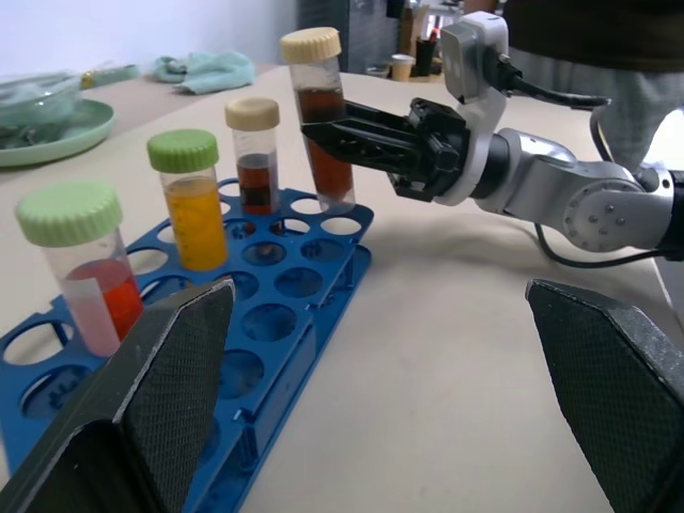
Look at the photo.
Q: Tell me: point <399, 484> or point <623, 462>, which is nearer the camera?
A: point <623, 462>
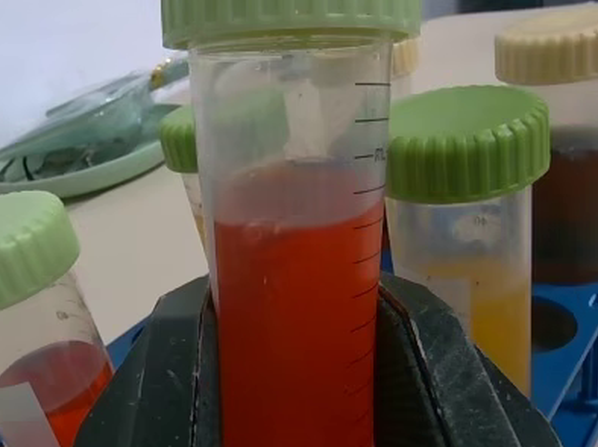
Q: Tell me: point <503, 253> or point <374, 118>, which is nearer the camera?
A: point <374, 118>
